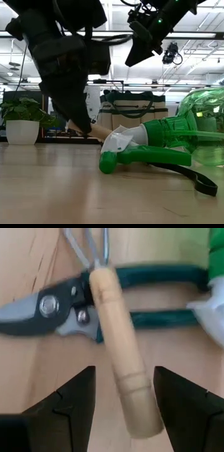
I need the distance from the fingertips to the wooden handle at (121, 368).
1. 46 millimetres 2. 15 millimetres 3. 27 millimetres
2.
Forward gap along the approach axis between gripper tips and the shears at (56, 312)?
30 millimetres
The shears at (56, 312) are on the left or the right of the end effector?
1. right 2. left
2.
